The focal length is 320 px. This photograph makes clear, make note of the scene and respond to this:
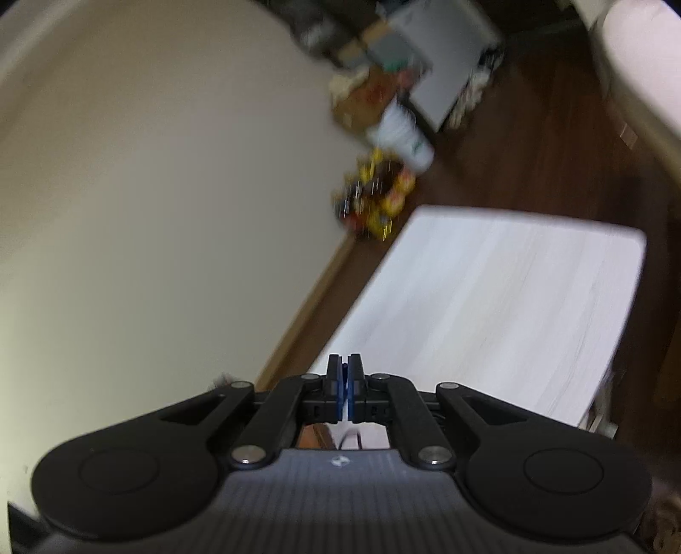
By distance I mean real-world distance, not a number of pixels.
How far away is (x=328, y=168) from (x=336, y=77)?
0.65m

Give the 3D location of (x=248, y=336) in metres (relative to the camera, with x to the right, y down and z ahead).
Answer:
(-0.591, 0.272, 1.857)

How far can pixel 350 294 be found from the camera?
1.81 metres

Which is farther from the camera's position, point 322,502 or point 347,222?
point 347,222

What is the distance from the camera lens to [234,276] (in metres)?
1.77

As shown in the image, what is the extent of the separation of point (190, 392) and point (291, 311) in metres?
0.82

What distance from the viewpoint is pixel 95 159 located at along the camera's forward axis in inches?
49.60

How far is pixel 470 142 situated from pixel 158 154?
6.208 feet

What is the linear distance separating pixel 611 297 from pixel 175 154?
76.42 inches

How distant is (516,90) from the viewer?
5.508 ft

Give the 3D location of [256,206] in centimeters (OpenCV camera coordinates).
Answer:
(-53.3, -50.6, 178.5)

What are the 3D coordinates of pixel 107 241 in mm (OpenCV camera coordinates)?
(-1315, -275, 1370)

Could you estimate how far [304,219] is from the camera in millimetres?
1950

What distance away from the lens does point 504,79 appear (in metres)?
1.90

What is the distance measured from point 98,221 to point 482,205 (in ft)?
6.64

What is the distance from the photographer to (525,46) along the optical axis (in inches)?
76.25

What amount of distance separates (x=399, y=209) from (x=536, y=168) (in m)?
0.89

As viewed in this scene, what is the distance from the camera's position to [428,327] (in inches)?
16.01

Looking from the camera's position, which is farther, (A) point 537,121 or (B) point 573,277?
(A) point 537,121

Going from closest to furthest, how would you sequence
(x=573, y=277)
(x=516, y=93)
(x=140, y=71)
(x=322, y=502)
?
(x=322, y=502), (x=573, y=277), (x=140, y=71), (x=516, y=93)

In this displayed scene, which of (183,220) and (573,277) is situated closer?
(573,277)

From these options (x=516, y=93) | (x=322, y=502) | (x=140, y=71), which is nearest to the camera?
(x=322, y=502)

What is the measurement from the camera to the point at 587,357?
0.754 feet
